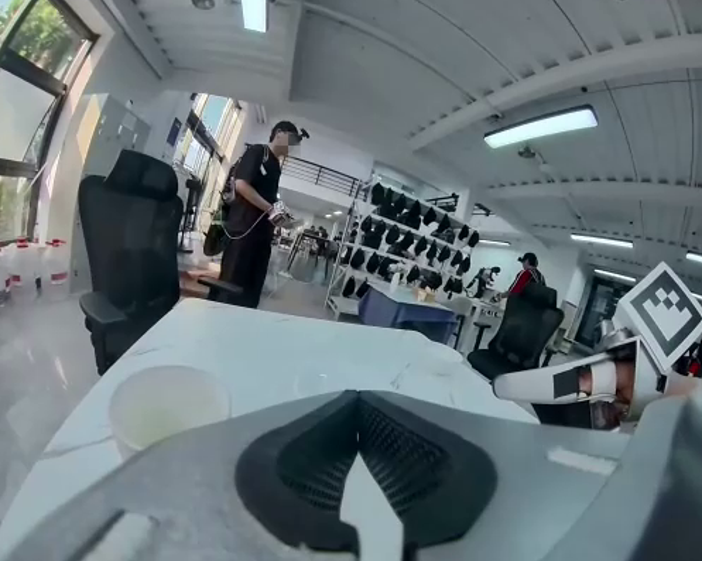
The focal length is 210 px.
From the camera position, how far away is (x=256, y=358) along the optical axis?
32.5cm

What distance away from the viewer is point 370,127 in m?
2.881

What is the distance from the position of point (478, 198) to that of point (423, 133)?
1.843 meters

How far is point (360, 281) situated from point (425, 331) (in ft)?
3.316

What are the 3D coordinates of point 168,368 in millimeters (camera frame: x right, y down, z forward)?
(-248, 118, 227)

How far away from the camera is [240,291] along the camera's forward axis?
0.936 metres

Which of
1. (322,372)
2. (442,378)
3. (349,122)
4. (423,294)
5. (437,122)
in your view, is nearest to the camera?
(322,372)

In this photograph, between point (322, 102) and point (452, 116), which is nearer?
point (452, 116)

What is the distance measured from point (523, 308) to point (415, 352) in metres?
1.734

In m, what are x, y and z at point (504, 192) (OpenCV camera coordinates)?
(2.846, -1.646, 3.315)

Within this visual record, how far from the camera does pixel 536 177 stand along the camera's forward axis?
257.5 centimetres

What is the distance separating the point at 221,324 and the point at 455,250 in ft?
11.094

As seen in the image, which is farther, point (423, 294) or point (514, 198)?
point (514, 198)

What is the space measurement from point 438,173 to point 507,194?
138.1 cm

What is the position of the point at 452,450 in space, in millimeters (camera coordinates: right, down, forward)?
(38, 64, 63)

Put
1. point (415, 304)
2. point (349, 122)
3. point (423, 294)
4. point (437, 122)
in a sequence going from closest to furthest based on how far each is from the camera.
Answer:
point (415, 304)
point (423, 294)
point (437, 122)
point (349, 122)

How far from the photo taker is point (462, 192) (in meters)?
3.706

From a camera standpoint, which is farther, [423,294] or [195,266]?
[195,266]

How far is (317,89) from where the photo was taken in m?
2.253

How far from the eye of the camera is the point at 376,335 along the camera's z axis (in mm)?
579

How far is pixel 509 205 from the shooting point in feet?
12.649

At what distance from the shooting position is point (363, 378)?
0.356 metres

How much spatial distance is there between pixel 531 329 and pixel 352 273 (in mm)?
1988
